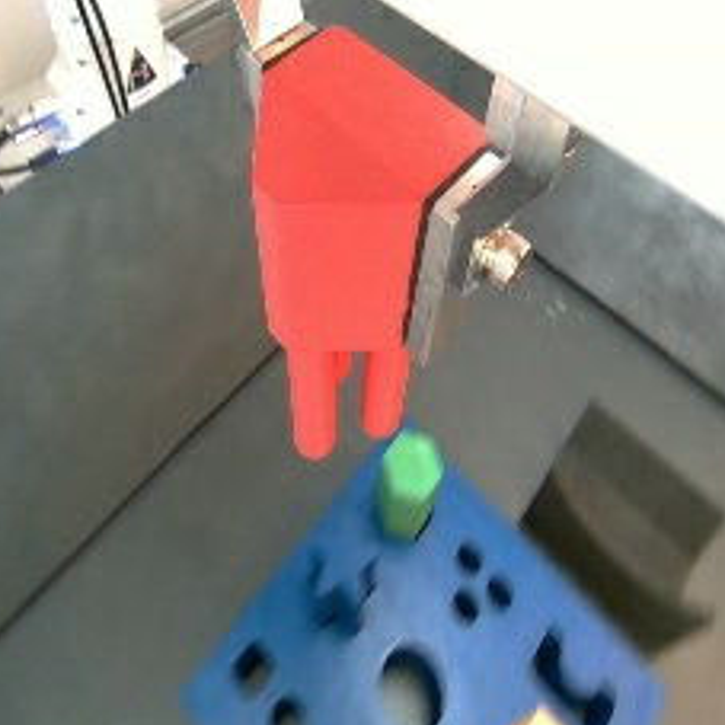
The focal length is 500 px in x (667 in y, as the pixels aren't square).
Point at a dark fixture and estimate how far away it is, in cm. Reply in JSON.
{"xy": [633, 518], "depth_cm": 42.6}
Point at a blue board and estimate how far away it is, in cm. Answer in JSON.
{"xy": [435, 630], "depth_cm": 34.2}
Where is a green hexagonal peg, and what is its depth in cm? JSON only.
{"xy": [407, 487], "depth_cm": 33.6}
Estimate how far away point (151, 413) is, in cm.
43.8
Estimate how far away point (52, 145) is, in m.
0.584
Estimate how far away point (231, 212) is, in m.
0.472
